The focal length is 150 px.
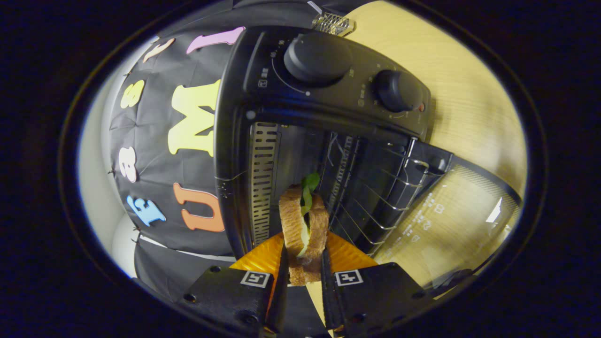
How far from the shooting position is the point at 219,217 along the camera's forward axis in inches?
24.47

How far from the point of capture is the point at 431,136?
108mm

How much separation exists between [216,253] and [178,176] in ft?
1.923

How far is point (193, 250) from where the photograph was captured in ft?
2.086

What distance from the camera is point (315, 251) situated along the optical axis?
0.309 feet

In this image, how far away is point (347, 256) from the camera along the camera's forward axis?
85 mm

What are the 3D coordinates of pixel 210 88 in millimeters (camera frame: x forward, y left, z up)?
(447, 403, 403)

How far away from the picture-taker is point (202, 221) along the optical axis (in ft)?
1.999

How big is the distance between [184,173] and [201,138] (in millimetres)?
209

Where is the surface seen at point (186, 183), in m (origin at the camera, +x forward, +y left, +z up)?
(0.545, 0.556, -0.066)

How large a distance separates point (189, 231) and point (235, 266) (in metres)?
0.886

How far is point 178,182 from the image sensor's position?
0.534 m

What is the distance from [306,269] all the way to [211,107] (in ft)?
2.208

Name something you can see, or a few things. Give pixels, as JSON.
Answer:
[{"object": "light wooden table", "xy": [469, 94]}, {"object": "black toaster oven", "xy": [328, 108]}]

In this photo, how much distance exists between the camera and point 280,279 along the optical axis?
2.39 inches
